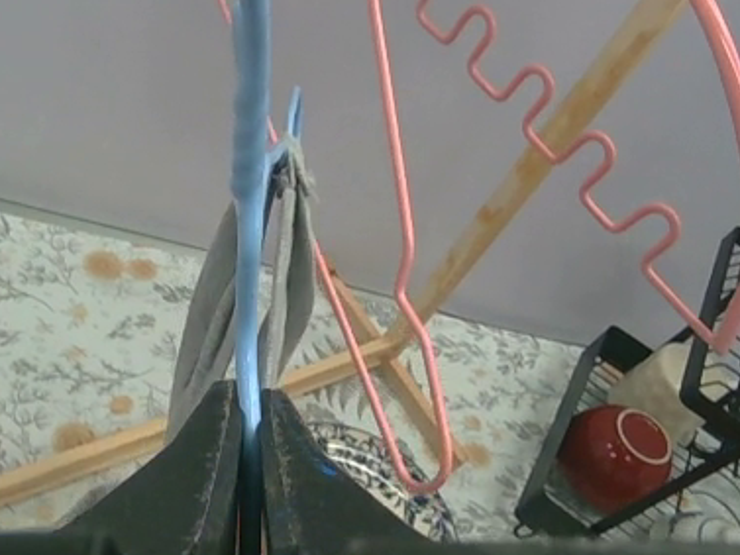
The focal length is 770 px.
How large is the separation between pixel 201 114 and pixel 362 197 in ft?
0.618

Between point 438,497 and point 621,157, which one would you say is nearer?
point 438,497

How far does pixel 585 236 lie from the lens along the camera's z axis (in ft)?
2.836

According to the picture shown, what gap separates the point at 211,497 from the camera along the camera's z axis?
8.5 cm

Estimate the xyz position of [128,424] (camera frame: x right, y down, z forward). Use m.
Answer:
(-0.213, 0.130, 0.655)

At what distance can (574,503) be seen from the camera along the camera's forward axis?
794 millimetres

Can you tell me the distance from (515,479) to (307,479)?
0.746 meters

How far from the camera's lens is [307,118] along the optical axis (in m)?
0.739

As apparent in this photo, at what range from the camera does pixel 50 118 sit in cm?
71.1

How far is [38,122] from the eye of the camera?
71.4 cm

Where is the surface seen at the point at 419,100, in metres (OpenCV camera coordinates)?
(0.043, -0.163, 0.734)

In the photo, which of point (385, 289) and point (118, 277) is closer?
point (118, 277)

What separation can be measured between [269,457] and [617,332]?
0.861 meters

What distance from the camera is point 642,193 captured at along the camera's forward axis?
83.0 centimetres

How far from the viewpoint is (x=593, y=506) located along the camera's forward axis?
78.7 centimetres

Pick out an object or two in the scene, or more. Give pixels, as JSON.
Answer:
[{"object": "blue hanger", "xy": [250, 185]}]

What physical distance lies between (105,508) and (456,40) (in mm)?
660
